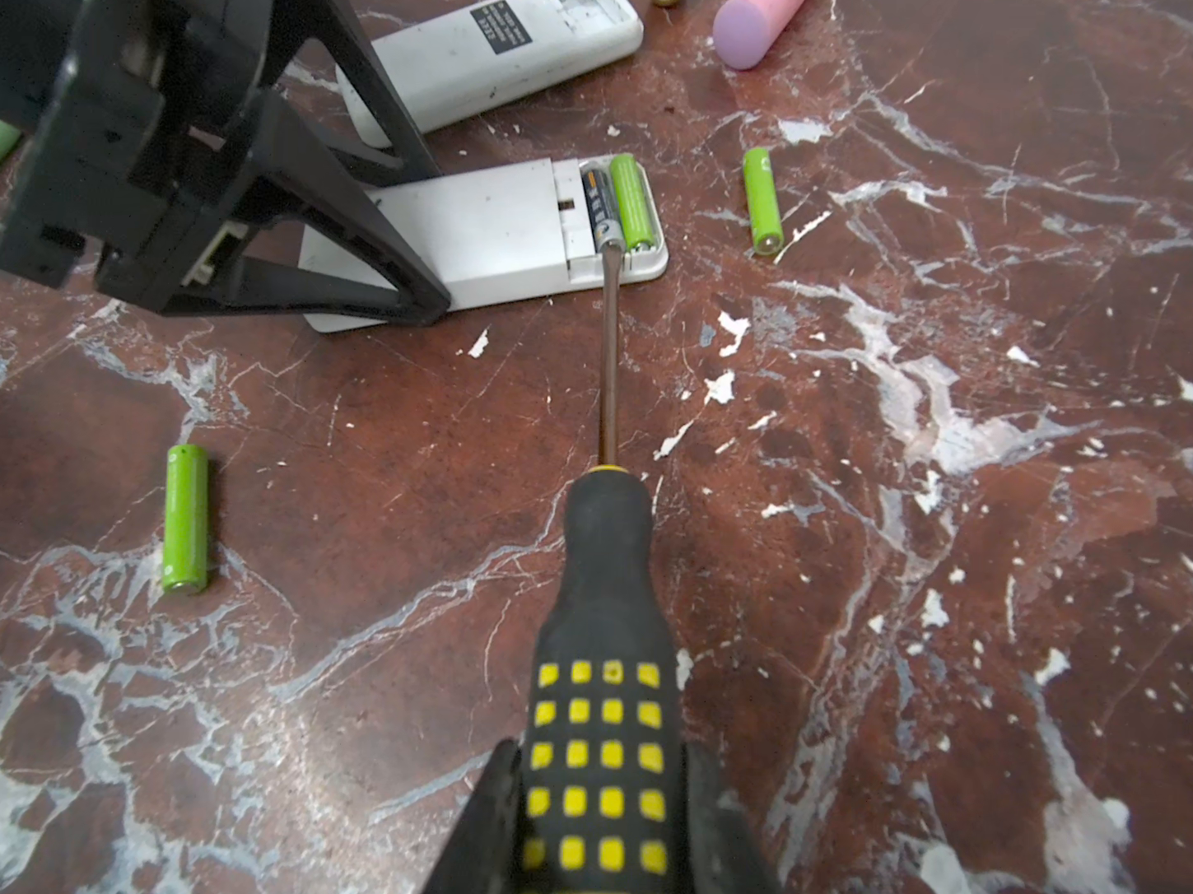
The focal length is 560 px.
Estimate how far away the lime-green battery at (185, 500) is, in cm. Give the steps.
True size ~ 4.4 cm
Edge pixels: (185, 444), (185, 593)
Size in pixels = 593 - 444 = 149 px
Depth = focal length * true size / size in pixels = 560 * 4.4 / 149 = 16.5 cm
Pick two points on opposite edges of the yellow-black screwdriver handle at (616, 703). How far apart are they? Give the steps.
True size ~ 2.0 cm
Edge pixels: (530, 703), (678, 703)
Size in pixels = 678 - 530 = 148 px
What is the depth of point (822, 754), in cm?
13.4
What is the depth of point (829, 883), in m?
0.123
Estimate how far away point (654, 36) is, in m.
0.266
